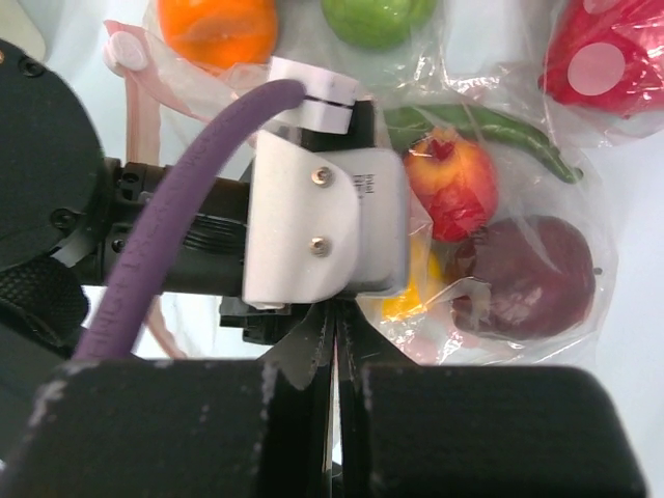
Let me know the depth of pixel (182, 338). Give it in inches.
13.3 in.

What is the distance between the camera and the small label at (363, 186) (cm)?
Around 11.4 cm.

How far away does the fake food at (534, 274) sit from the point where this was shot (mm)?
Around 244 mm.

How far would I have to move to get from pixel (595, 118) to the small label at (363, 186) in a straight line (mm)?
approx 187 mm

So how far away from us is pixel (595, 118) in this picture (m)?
Maybe 0.228 m.

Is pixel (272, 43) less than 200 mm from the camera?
No.

